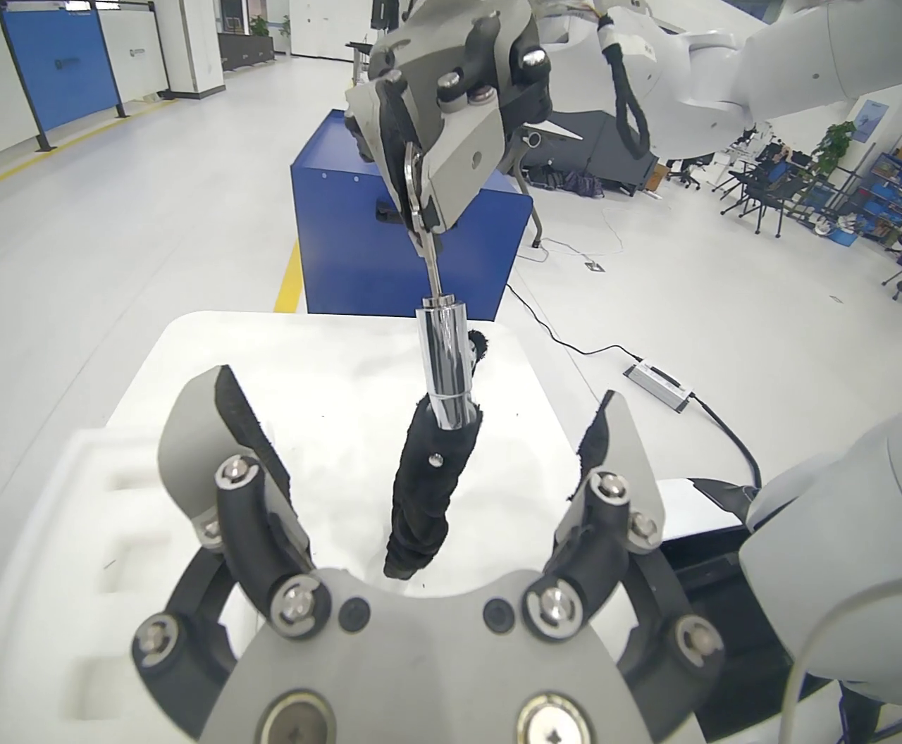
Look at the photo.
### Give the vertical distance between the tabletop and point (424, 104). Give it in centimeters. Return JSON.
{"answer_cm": 35.4}

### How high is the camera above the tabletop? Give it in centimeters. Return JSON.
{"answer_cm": 36.5}

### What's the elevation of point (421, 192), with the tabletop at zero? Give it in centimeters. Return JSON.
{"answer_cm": 33.4}

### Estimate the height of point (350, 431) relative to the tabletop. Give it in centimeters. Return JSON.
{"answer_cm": 0.0}

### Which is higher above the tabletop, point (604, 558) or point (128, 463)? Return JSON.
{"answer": "point (604, 558)"}

